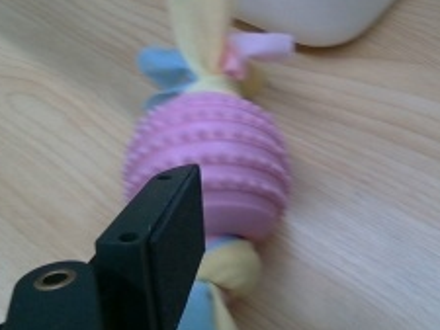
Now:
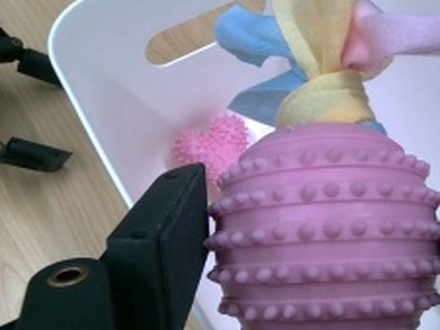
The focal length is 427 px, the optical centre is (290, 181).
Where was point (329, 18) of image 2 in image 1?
moved
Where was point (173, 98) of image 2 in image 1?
out of view
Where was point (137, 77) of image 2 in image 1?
out of view
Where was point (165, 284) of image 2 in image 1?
on the gripper
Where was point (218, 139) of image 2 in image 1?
out of view
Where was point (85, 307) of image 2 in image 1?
on the gripper
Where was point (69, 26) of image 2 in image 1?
out of view
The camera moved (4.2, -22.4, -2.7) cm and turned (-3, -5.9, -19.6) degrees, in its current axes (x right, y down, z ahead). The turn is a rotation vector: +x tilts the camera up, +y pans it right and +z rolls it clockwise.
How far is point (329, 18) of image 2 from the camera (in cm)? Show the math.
Same point in image 1: it moved, so can't triangulate
Depth by eye ~ 9.7 cm
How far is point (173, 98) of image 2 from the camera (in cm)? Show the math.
Same point in image 1: out of view, so can't triangulate
Depth by eye ~ 28.4 cm
